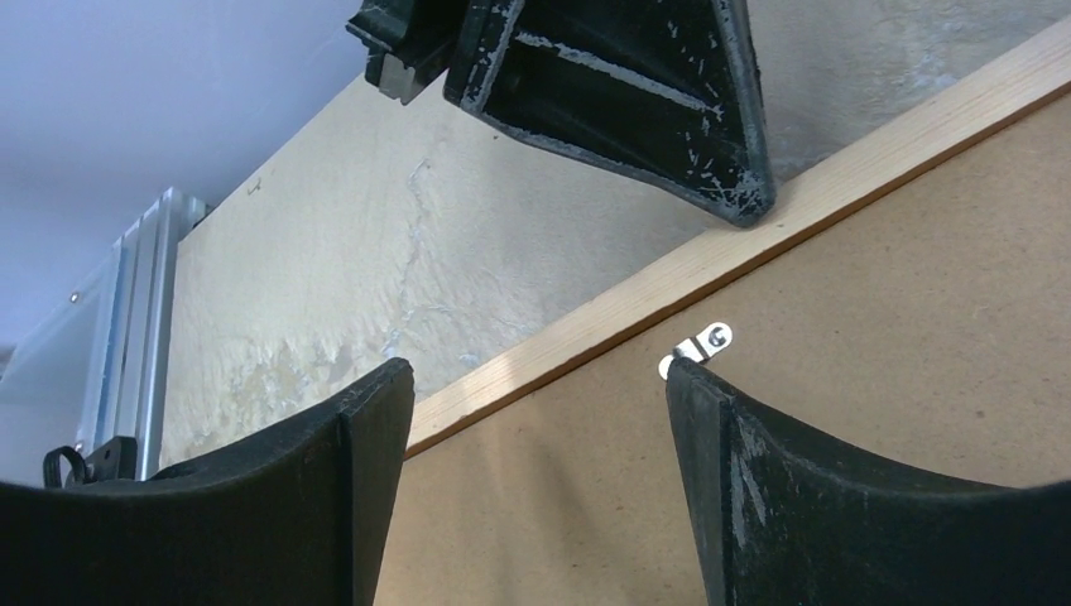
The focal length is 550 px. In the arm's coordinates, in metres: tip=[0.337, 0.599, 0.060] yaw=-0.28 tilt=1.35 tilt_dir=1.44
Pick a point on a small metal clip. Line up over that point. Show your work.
Small metal clip: at (697, 347)
Spot straight below the gripper: (590, 392)
Error right in the image ≈ 0.036 m
Error up in the image ≈ 0.007 m
Image right, in the arm's axes = (cos(yaw), sin(yaw)) = (cos(-0.28), sin(-0.28)) = (0.961, -0.276)
Image up, in the arm's axes = (-sin(yaw), cos(yaw)) = (0.276, 0.961)
Move = error right × image right + error up × image up = 0.036 × (0.961, -0.276) + 0.007 × (0.276, 0.961) = (0.037, -0.003) m
New position = tip + move = (0.337, 0.599) + (0.037, -0.003) = (0.374, 0.596) m
Distance to move = √(0.037² + (-0.003)²) = 0.037 m
Lined up to begin with (within 0.02 m)? 0.037 ≥ 0.02, so no
